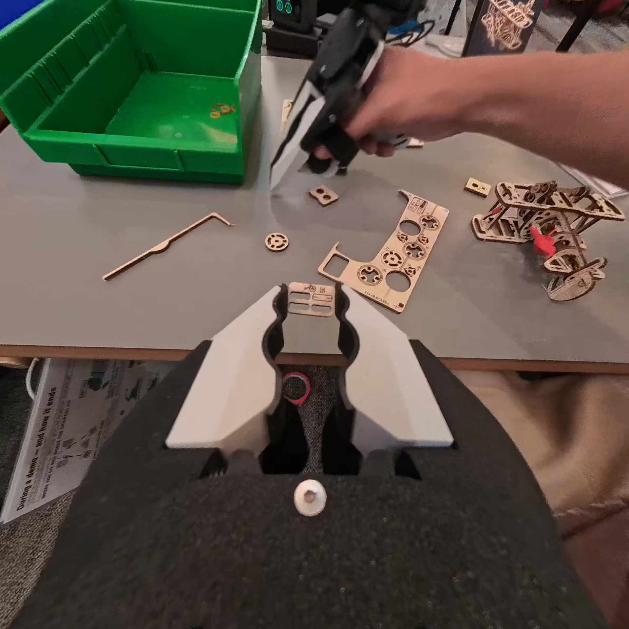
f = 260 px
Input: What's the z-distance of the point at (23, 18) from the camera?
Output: 24.5 cm
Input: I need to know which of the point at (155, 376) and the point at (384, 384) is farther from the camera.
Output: the point at (155, 376)
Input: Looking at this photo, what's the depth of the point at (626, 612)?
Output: 16.9 cm
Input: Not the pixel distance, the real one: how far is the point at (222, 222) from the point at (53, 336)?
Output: 17.6 cm
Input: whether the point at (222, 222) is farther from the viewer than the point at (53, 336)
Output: yes
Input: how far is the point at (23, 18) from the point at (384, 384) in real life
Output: 44.8 cm
